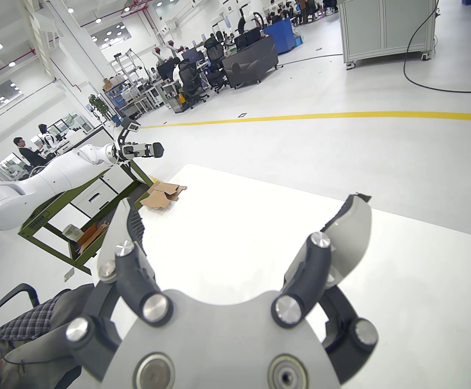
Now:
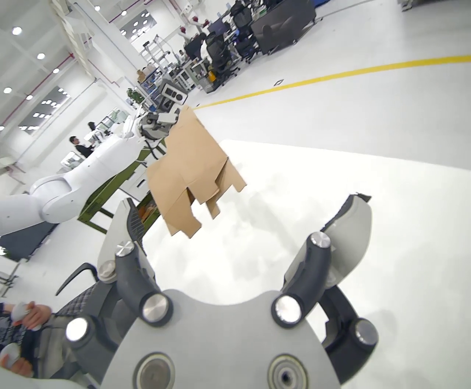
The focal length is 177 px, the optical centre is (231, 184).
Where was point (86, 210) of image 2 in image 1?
[29, 224]
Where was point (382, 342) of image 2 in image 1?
hidden
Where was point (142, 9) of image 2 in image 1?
[118, 21]
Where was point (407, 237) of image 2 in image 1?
hidden
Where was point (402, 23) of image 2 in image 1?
[346, 79]
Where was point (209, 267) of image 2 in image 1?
[165, 286]
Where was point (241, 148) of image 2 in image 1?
[203, 174]
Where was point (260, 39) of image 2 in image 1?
[229, 74]
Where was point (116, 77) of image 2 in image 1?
[78, 80]
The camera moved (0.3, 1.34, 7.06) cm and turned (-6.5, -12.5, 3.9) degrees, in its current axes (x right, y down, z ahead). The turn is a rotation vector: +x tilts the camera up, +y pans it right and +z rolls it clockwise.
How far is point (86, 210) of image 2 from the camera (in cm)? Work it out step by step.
Match in image 1: (29, 224)
Lens distortion: too large to triangulate
Depth by eye ≈ 82.6 cm
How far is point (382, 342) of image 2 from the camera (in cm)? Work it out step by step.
Match in image 1: hidden, so can't triangulate
Depth by eye ≈ 19.5 cm
